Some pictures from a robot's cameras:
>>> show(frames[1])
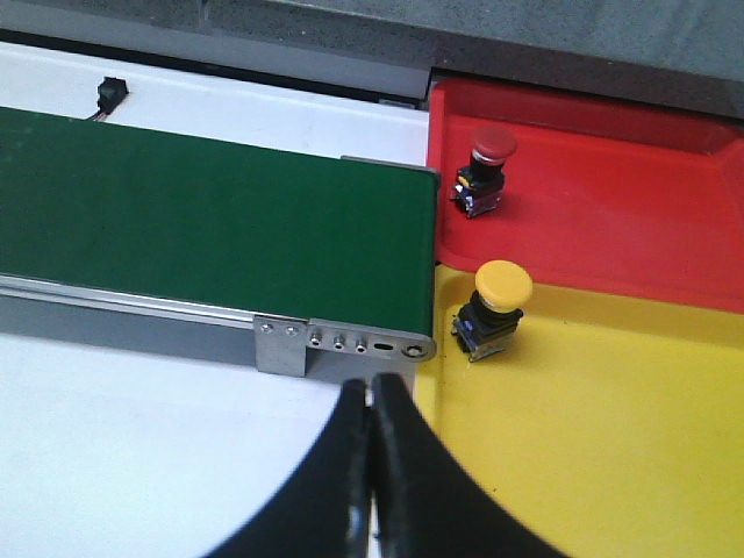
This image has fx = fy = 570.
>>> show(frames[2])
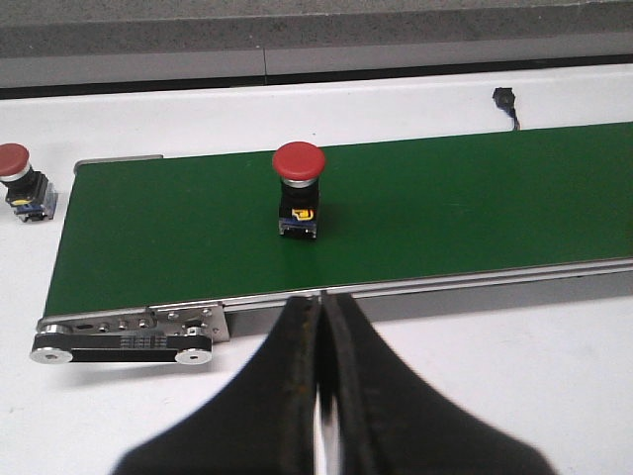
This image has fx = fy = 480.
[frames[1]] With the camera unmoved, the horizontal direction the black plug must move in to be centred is right.
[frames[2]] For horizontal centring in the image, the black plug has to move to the left.
